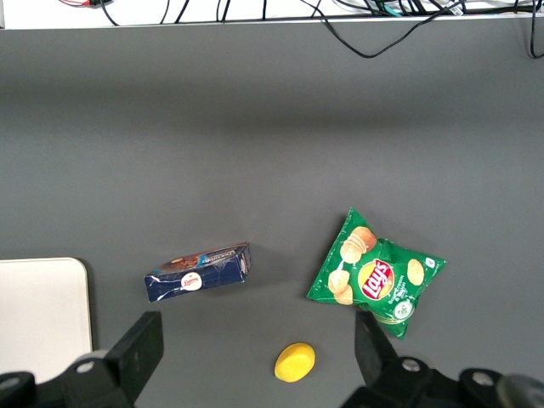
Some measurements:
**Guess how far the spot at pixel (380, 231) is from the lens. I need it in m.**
0.63

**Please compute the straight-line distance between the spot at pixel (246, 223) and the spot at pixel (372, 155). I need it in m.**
0.26

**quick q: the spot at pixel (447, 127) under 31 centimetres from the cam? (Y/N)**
N

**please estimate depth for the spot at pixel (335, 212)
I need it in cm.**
63

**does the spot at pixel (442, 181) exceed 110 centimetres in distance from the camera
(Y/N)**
N

